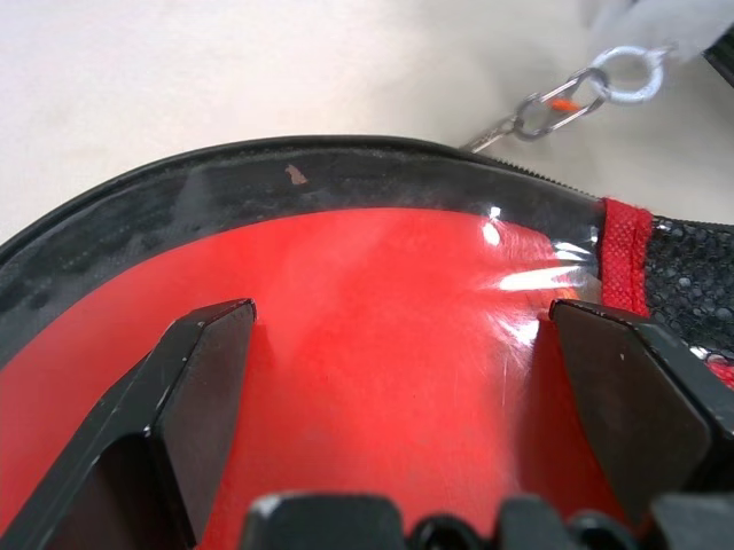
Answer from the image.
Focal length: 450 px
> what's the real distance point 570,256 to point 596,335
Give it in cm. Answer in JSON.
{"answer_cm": 3.6}
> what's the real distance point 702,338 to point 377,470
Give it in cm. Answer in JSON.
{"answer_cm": 8.7}
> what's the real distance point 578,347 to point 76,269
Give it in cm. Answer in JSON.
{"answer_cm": 11.4}
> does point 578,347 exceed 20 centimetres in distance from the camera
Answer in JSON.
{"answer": false}
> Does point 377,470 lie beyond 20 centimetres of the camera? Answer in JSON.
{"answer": false}
